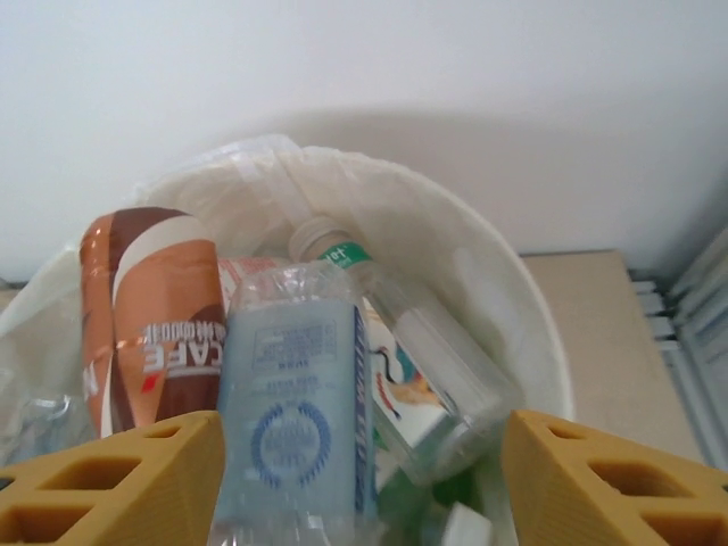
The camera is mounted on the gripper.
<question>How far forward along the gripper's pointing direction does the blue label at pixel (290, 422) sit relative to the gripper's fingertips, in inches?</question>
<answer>About 1.8 in.</answer>
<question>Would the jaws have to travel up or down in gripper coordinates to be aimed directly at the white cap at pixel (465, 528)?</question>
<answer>In the tool frame, pointing straight at the white cap at pixel (465, 528) requires the gripper to move down.</answer>
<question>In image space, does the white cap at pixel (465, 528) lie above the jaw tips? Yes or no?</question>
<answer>No.</answer>
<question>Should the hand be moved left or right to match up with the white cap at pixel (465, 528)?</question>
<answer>That's right.</answer>
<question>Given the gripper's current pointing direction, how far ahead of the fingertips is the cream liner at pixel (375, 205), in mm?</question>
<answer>Looks like 174 mm.</answer>
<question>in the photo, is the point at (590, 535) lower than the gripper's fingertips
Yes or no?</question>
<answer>Yes.</answer>
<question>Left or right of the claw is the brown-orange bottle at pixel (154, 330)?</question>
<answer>Left, that's it.</answer>
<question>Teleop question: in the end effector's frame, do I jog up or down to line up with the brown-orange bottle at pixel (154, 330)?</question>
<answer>It's down.</answer>
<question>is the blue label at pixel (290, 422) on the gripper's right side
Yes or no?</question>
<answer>No</answer>
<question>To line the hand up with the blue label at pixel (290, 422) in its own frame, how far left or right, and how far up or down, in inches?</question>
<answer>It's 1.0 in to the left and 1.8 in down.</answer>
